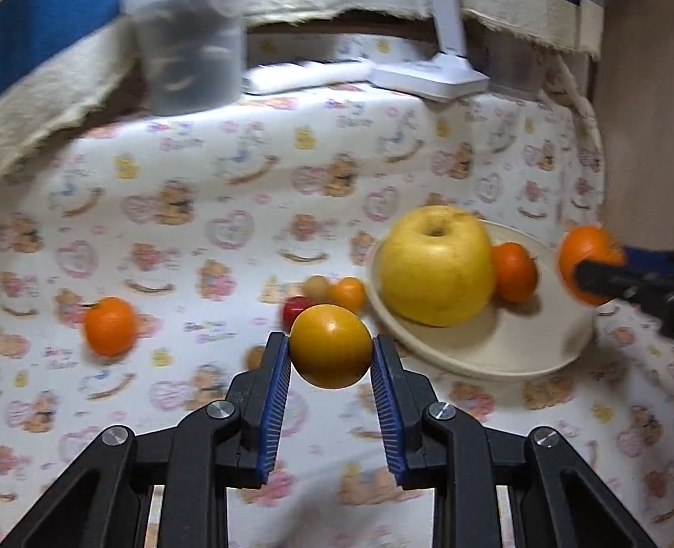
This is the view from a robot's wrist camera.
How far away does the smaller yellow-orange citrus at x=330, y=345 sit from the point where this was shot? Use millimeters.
109 millimeters
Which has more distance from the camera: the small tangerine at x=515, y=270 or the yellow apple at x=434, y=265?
the small tangerine
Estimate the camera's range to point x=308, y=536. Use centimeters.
13.9 centimeters
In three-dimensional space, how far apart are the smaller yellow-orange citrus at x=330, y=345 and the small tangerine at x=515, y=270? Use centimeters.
19.3 centimeters
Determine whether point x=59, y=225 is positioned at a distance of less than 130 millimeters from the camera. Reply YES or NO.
NO
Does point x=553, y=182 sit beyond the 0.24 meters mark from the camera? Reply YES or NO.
YES
